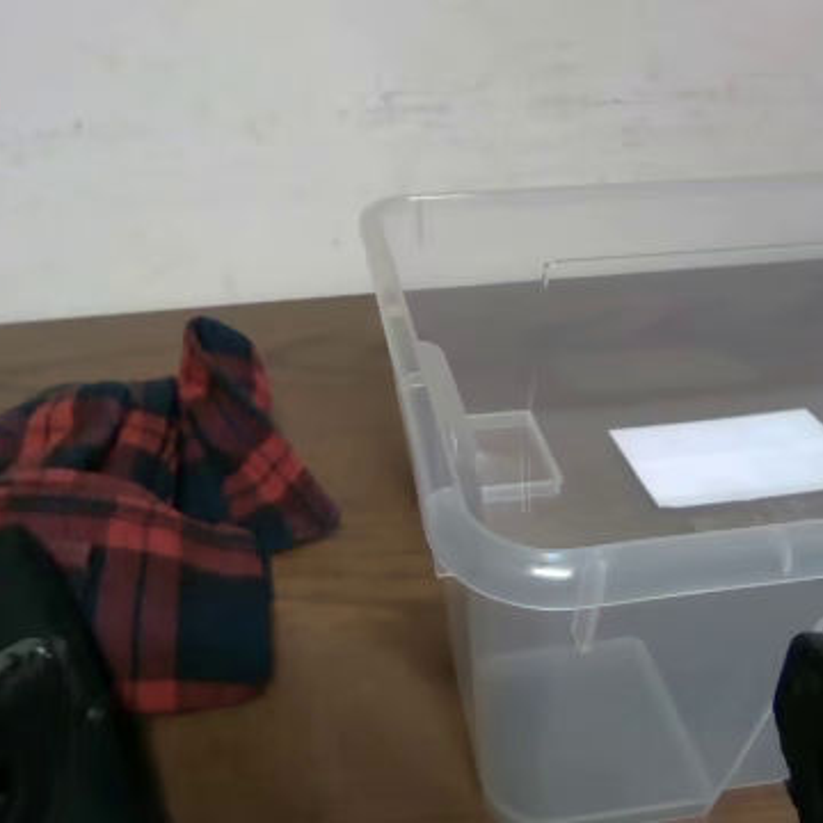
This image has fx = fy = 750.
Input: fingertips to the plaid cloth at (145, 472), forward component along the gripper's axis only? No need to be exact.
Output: 9 in
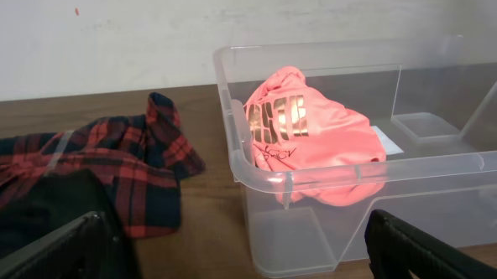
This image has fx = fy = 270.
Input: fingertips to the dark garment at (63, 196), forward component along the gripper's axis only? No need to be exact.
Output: 5 in
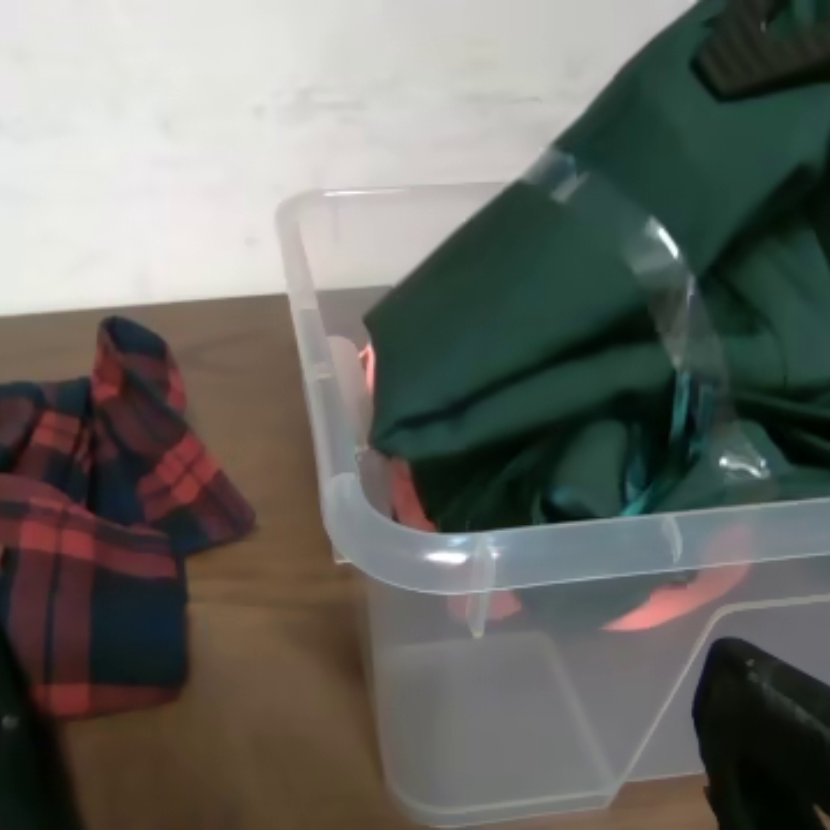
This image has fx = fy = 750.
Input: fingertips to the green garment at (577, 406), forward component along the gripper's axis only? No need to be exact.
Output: 4 in
